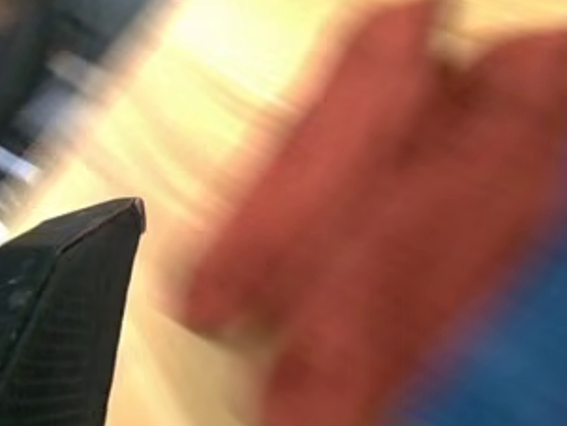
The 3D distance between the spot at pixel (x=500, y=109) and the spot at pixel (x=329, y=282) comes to 0.101 m.
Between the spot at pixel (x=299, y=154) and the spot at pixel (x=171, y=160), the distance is 0.150 m.
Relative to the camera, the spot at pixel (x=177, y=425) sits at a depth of 0.358 m.
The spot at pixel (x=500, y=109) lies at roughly 0.298 m from the camera.
